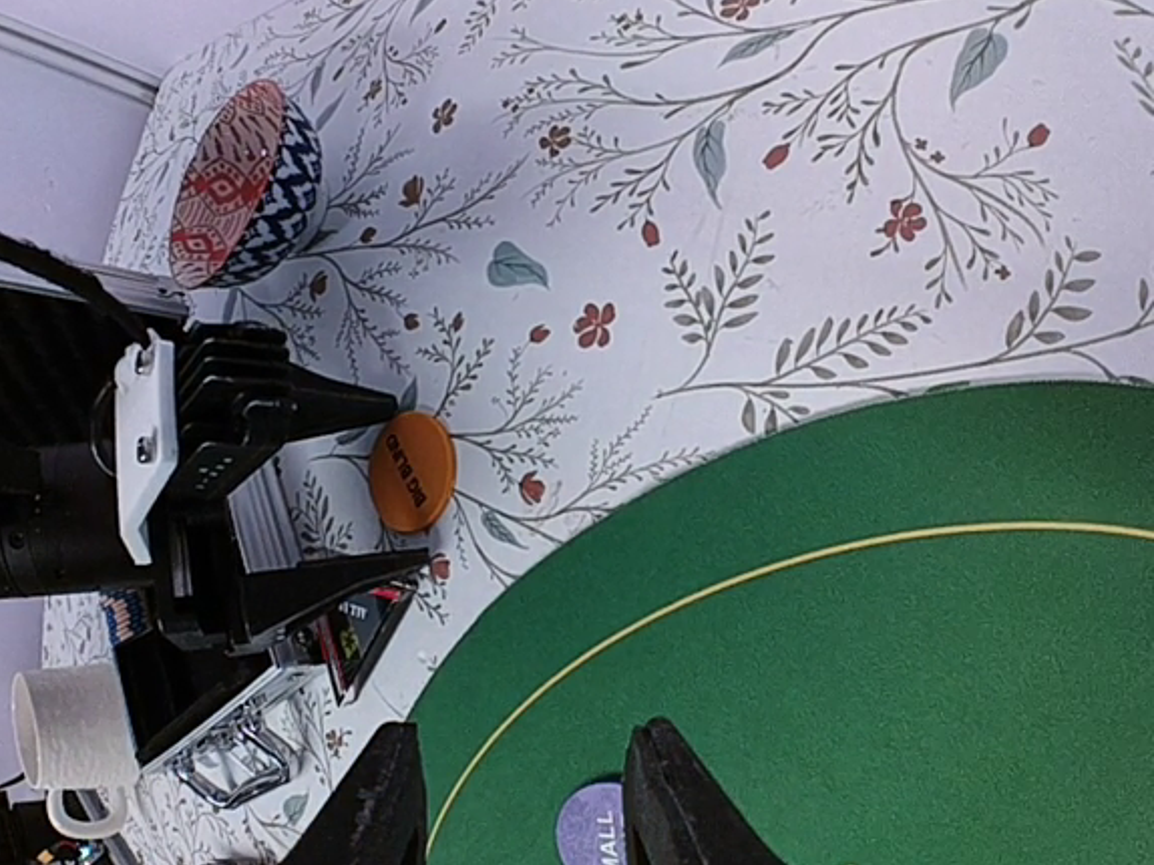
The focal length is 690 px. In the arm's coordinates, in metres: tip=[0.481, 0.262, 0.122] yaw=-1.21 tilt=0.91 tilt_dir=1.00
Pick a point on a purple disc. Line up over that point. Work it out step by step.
Purple disc: at (588, 829)
Spot straight below the gripper: (757, 653)
Offset right in the picture ≈ -0.056 m
Offset up in the picture ≈ -0.061 m
Picture right, in the arm's axes = (cos(yaw), sin(yaw)) = (cos(-1.21), sin(-1.21)) = (0.353, -0.936)
Picture up, in the arm's axes = (-sin(yaw), cos(yaw)) = (0.936, 0.353)
Move = offset right × picture right + offset up × picture up = -0.056 × (0.353, -0.936) + (-0.061) × (0.936, 0.353) = (-0.077, 0.031) m
New position = tip + move = (0.481, 0.262) + (-0.077, 0.031) = (0.404, 0.293) m
Distance to move = √((-0.077)² + 0.031²) = 0.083 m
Lined up to begin with (within 0.02 m)? 0.083 ≥ 0.02, so no
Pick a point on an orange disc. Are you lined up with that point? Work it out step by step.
Orange disc: at (415, 453)
Spot straight below the gripper: (757, 653)
Offset right in the picture ≈ -0.136 m
Offset up in the picture ≈ 0.075 m
Picture right, in the arm's axes = (cos(yaw), sin(yaw)) = (cos(-1.21), sin(-1.21)) = (0.353, -0.936)
Picture up, in the arm's axes = (-sin(yaw), cos(yaw)) = (0.936, 0.353)
Move = offset right × picture right + offset up × picture up = -0.136 × (0.353, -0.936) + 0.075 × (0.936, 0.353) = (0.022, 0.154) m
New position = tip + move = (0.481, 0.262) + (0.022, 0.154) = (0.503, 0.416) m
Distance to move = √(0.022² + 0.154²) = 0.156 m
Lined up (within 0.02 m)? 0.156 ≥ 0.02, so no
